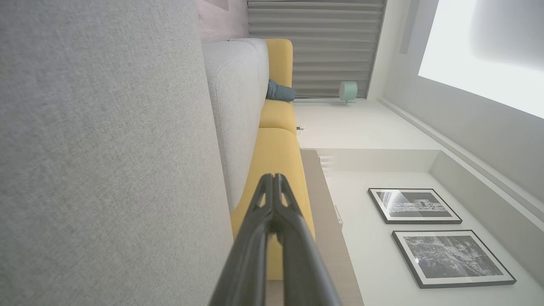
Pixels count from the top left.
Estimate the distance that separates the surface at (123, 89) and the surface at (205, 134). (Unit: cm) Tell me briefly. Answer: Around 18.7 cm.
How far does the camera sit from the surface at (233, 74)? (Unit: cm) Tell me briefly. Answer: Maybe 68.1 cm.
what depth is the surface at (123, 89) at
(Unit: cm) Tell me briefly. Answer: Approximately 16.5 cm.
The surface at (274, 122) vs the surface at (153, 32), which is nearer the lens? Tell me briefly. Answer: The surface at (153, 32) is in front.
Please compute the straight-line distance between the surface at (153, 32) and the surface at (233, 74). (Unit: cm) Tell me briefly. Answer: Looks like 50.2 cm.
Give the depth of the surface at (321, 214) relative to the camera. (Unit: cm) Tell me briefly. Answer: Around 129.7 cm.
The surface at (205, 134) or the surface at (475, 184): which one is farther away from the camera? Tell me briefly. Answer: The more distant is the surface at (475, 184).
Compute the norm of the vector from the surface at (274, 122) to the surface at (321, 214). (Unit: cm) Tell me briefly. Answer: About 89.2 cm, straight-line.
